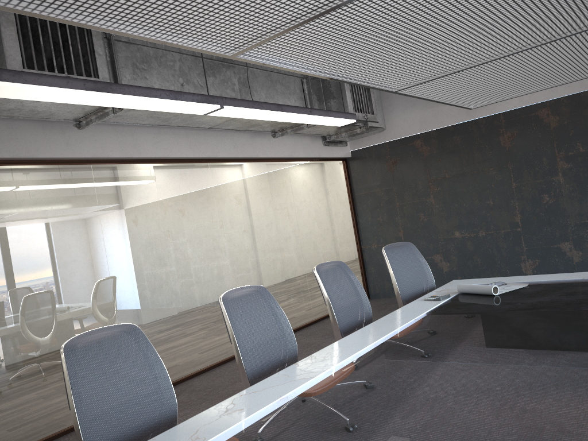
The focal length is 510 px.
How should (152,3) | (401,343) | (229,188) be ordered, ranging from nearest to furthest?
(152,3) → (401,343) → (229,188)

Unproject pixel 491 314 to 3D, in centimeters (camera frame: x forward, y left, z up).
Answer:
(313, -121, -58)

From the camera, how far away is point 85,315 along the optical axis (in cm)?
475

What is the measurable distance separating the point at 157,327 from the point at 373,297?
4315 millimetres

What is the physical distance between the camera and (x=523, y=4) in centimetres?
233

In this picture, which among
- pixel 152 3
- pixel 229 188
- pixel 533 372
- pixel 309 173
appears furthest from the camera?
pixel 309 173

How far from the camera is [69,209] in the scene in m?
4.77

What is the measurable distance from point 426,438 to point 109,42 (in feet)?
12.2

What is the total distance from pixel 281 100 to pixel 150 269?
2363 mm

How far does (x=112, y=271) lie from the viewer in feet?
16.5

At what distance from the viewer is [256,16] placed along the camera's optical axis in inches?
77.5

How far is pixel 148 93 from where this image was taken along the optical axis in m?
3.35

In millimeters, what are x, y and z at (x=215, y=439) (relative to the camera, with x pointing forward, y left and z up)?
(1918, 297, -825)

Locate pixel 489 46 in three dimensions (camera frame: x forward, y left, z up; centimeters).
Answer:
(291, -112, 100)

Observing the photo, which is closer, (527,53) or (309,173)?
(527,53)

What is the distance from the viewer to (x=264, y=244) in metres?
6.82

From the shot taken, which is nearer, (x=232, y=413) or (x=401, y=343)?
(x=232, y=413)

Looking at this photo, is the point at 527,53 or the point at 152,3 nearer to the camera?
the point at 152,3

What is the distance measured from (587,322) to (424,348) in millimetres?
842

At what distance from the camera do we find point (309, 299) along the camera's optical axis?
7431 mm

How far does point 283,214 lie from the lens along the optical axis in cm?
722

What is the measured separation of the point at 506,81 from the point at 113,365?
345 cm

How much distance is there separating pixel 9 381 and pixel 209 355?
2170 millimetres
